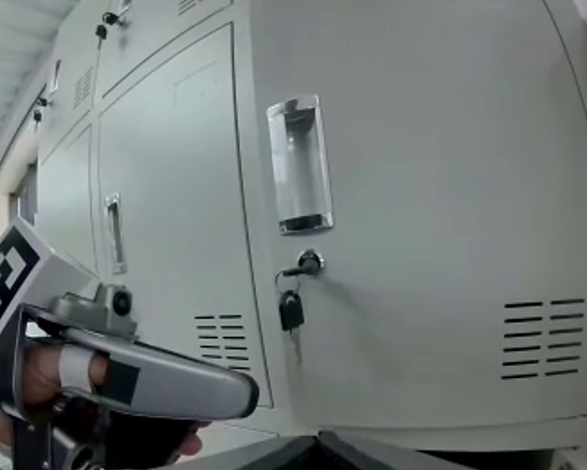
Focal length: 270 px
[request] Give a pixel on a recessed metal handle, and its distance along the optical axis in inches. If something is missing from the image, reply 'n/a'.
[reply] column 301, row 161, 8.4 inches
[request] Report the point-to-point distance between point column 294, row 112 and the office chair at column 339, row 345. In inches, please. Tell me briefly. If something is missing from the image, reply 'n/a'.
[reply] n/a
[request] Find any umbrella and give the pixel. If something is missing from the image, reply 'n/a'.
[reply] n/a
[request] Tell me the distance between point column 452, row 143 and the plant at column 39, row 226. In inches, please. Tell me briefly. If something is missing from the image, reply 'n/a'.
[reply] n/a
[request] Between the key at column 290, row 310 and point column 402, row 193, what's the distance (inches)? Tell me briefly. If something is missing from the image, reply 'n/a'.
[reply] Straight line: 4.4 inches.
